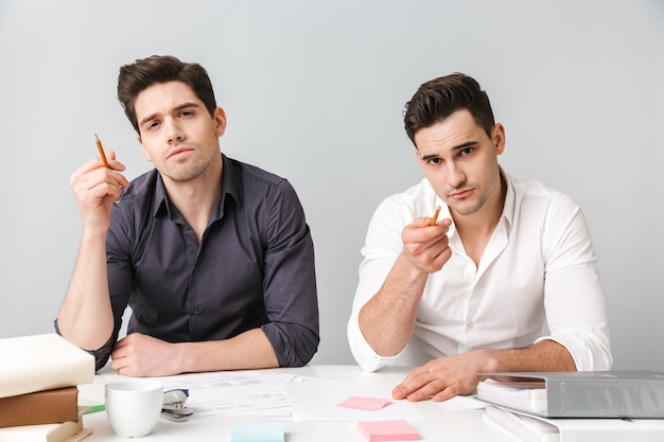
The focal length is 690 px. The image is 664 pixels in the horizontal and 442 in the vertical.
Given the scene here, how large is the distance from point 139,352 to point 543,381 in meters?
0.99

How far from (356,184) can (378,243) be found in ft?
3.19

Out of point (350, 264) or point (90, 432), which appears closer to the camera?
point (90, 432)

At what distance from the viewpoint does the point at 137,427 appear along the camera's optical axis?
110cm

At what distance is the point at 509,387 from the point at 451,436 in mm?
127

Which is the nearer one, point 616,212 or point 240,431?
point 240,431

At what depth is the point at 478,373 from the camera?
1.36m

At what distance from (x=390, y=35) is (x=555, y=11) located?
714 millimetres

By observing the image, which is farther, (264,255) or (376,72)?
(376,72)

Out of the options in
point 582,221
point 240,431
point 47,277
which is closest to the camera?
point 240,431

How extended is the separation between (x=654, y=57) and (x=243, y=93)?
5.79ft

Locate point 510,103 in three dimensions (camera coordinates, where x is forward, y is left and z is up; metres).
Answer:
(2.95, -0.77, 0.50)

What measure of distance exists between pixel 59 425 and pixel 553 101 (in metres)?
2.48

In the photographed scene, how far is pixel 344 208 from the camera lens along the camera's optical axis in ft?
9.67

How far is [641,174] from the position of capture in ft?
9.59

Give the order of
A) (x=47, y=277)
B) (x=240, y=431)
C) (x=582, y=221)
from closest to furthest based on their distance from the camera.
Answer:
(x=240, y=431) → (x=582, y=221) → (x=47, y=277)

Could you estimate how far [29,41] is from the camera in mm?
2891

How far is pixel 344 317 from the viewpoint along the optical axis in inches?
117

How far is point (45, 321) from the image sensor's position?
2.91 m

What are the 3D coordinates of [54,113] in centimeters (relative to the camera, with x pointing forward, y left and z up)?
(289, 117, 45)

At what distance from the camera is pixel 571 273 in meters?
1.83

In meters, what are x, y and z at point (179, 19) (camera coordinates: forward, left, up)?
(2.93, 0.65, 0.86)

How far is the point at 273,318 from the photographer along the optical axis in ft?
6.33
